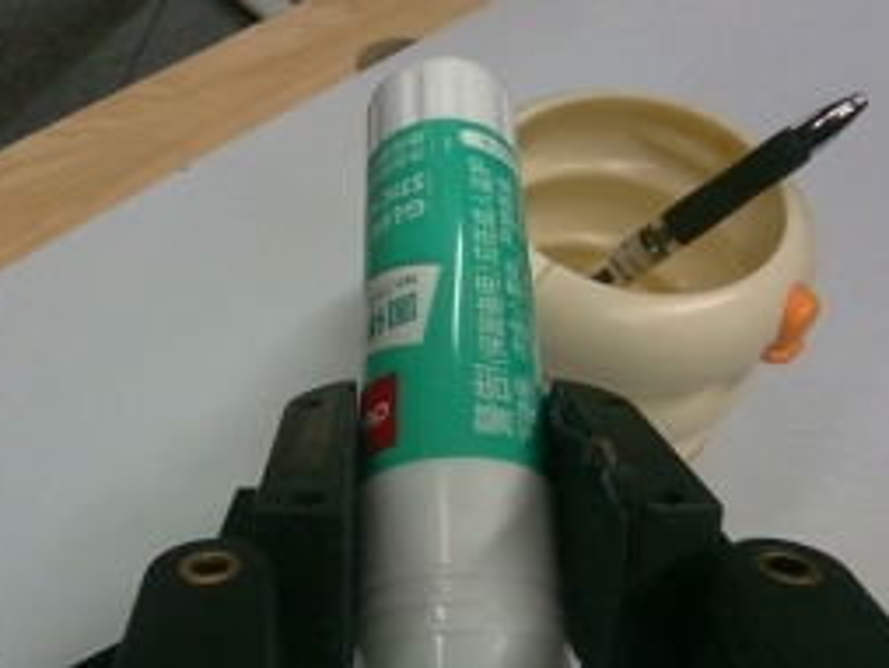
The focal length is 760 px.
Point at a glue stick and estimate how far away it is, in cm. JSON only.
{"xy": [460, 652], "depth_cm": 8.2}
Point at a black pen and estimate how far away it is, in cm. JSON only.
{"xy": [792, 148], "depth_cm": 19.2}
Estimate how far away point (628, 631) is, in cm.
7.2
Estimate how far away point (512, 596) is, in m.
0.082
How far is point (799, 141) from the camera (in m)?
0.191
